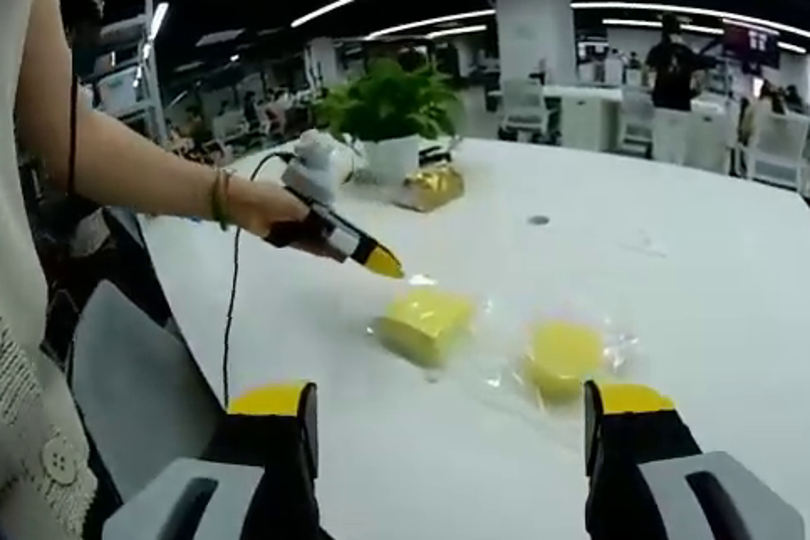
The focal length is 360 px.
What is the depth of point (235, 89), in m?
4.457
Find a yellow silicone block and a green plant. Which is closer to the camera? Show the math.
Yellow silicone block: pixel (423, 321), depth ≈ 38.3 cm
Green plant: pixel (393, 103), depth ≈ 82.2 cm
Comparison: 38.3 < 82.2
Closer: yellow silicone block
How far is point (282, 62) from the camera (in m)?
4.708
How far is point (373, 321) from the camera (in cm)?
45.1
